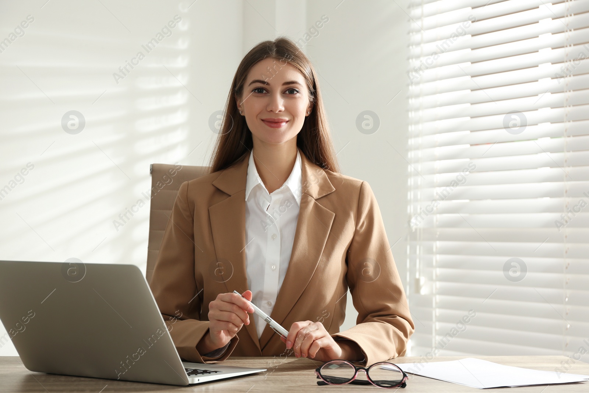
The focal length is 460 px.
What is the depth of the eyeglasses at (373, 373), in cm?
90.7
